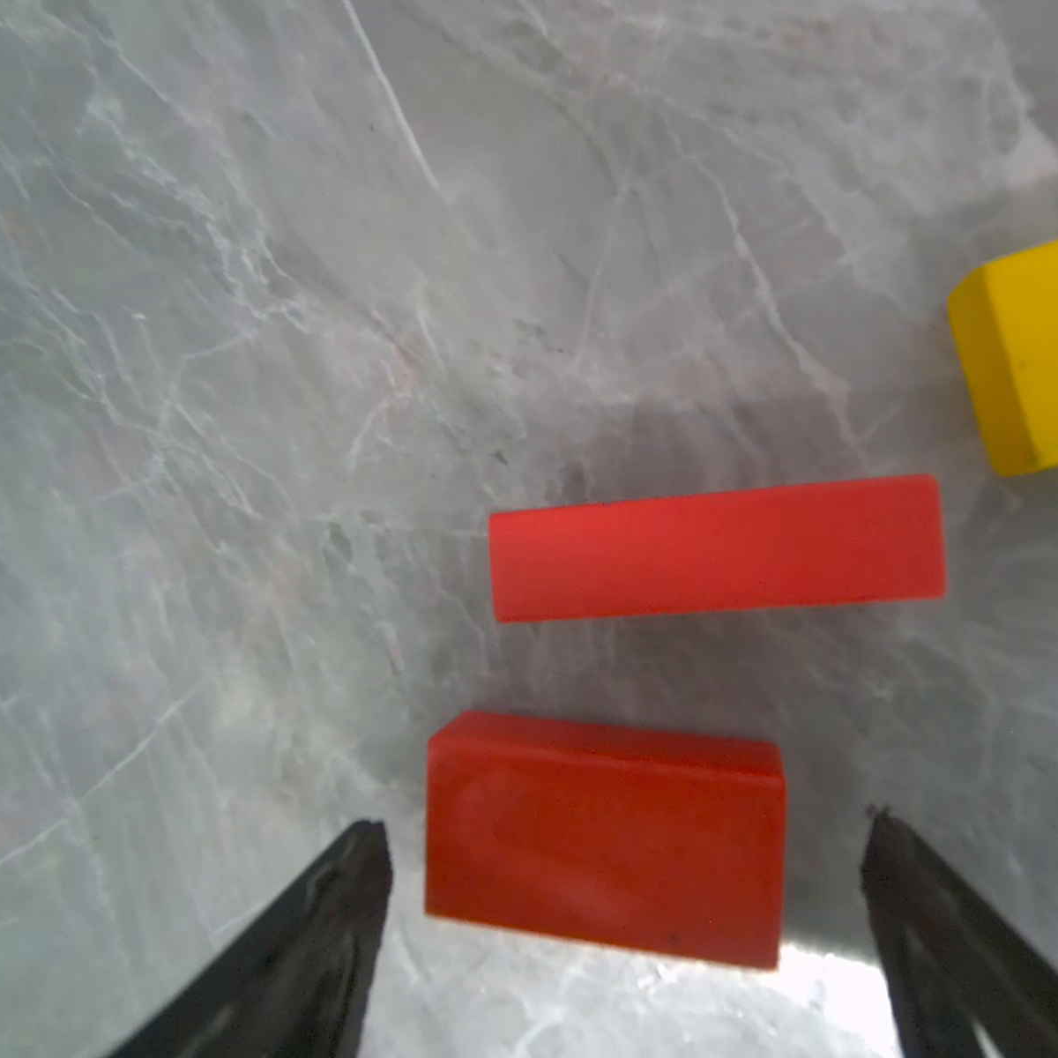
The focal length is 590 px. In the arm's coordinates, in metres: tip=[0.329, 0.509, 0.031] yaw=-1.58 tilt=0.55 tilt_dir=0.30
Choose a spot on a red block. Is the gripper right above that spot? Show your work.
Red block: pixel (606, 839)
Going straight down, the gripper lands at: (608, 856)
Offset right in the picture ~ 0.000 m
Offset up in the picture ~ 0.002 m
Picture right, in the arm's axes = (cos(yaw), sin(yaw)) = (cos(-1.58), sin(-1.58)) = (-0.009, -1.000)
Picture up, in the arm's axes = (-sin(yaw), cos(yaw)) = (1.000, -0.009)
Move = offset right * picture right + offset up * picture up = 0.000 * (-0.009, -1.000) + 0.002 * (1.000, -0.009) = (0.002, 0.000) m
New position = tip + move = (0.329, 0.509) + (0.002, 0.000) = (0.331, 0.509) m
Distance to move = sqrt(0.002**2 + 0.000**2) = 0.002 m
Lined up (within 0.02 m)? 0.002 < 0.02, so yes
